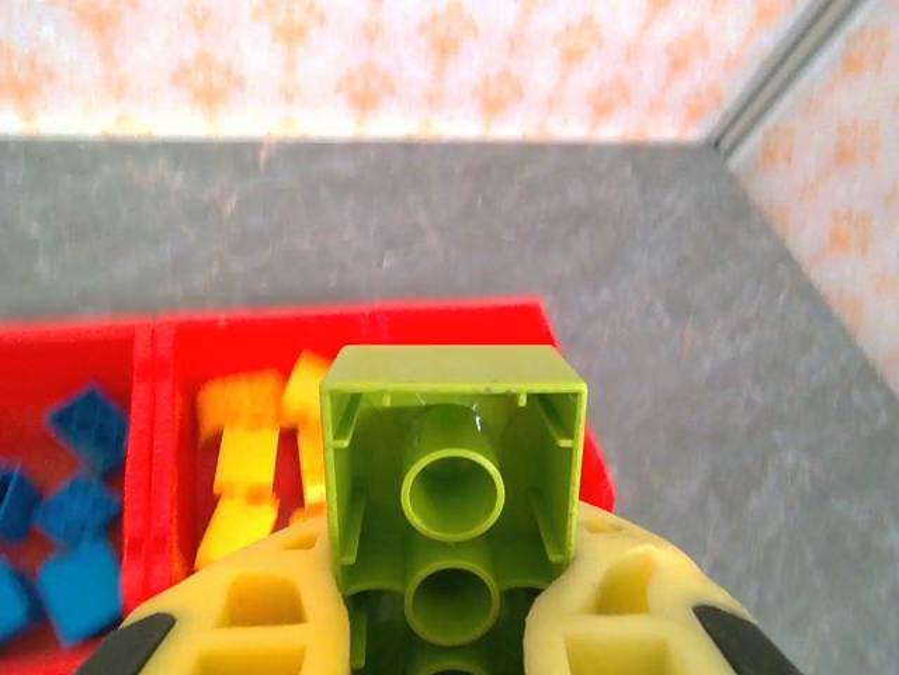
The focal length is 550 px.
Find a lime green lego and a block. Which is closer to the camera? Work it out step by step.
Lime green lego: pixel (454, 443), depth ≈ 7.1 cm
Block: pixel (79, 591), depth ≈ 26.8 cm
Compare the depths: 7.1 < 26.8
Answer: lime green lego
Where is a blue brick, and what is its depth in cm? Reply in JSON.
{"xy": [89, 422], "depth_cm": 32.3}
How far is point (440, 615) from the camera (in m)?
0.078
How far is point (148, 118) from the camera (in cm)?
48.7
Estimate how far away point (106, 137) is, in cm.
46.7
